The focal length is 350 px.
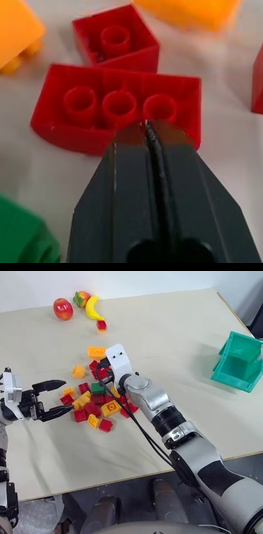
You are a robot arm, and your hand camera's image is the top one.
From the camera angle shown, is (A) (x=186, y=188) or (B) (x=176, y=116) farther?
(B) (x=176, y=116)

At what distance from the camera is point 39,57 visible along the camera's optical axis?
0.153 metres

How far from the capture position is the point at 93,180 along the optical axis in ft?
0.231

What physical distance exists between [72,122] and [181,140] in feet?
0.179

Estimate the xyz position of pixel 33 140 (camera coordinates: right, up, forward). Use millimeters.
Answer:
(-37, -3, 131)

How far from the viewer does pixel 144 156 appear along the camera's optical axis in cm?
7.3

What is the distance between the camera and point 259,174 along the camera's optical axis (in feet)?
0.428

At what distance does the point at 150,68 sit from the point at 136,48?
12mm

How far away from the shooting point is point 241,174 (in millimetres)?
130

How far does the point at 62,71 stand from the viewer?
126 millimetres

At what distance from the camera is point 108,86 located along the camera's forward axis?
0.414 ft

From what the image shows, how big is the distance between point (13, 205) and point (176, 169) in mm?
50

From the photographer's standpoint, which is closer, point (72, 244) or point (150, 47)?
point (72, 244)

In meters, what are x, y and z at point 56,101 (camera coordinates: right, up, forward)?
(-0.027, 0.011, 0.122)

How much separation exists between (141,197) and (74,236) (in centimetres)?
1.4

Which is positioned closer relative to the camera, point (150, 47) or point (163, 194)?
point (163, 194)

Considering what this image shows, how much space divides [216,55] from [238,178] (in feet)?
0.195

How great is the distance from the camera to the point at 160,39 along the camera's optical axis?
0.158 metres

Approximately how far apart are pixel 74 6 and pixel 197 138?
0.098 m

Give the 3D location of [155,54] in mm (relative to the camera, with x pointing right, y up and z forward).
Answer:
(10, 31, 136)

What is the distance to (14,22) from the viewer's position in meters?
0.142
